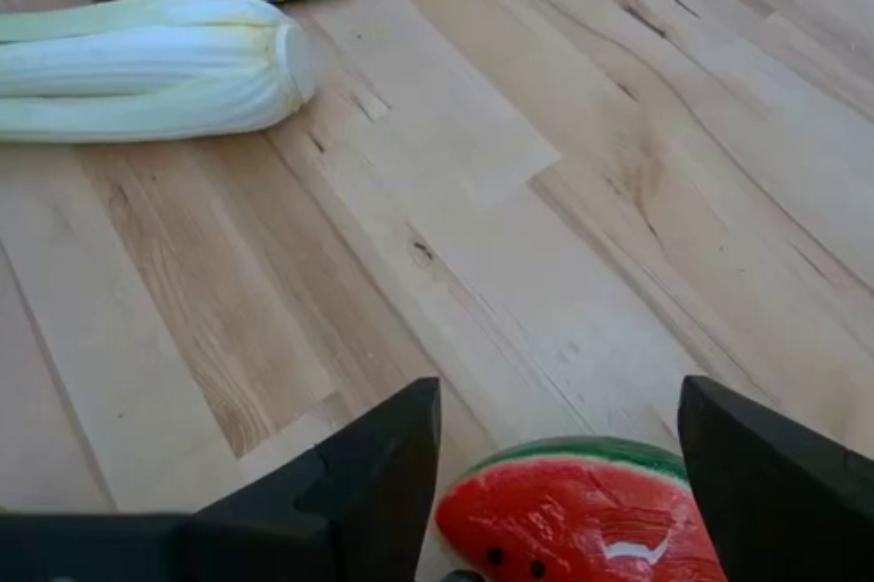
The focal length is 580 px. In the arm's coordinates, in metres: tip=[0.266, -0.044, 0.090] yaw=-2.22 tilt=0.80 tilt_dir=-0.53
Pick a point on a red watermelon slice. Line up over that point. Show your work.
Red watermelon slice: at (570, 519)
Spot straight below the gripper: (574, 459)
Offset right in the image ~ -0.002 m
Offset up in the image ~ -0.015 m
Image right, in the arm's axes = (cos(yaw), sin(yaw)) = (cos(-2.22), sin(-2.22)) = (-0.605, -0.797)
Image up, in the arm's axes = (-sin(yaw), cos(yaw)) = (0.797, -0.605)
Move = offset right * image right + offset up * image up = -0.002 * (-0.605, -0.797) + (-0.015) * (0.797, -0.605) = (-0.011, 0.011) m
Target = tip + move = (0.266, -0.044) + (-0.011, 0.011) = (0.255, -0.033) m
Length of the move = sqrt((-0.011)**2 + 0.011**2) = 0.016 m
Lined up before moving (within 0.02 m)? 0.016 < 0.02, so yes
